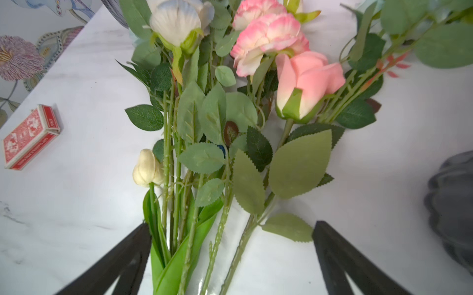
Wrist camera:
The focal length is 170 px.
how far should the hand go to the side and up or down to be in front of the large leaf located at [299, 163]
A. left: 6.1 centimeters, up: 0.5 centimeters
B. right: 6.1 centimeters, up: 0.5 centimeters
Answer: B.
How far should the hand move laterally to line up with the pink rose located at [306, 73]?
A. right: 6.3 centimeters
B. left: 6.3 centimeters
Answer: A.
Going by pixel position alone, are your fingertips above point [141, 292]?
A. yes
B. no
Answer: A.
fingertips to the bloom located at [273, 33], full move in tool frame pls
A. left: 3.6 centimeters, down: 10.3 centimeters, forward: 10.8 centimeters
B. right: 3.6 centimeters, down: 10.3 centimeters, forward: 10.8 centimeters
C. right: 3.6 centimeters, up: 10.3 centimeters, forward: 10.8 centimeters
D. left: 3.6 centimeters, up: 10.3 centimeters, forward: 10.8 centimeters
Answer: C.
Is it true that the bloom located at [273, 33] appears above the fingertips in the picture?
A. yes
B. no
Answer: A.
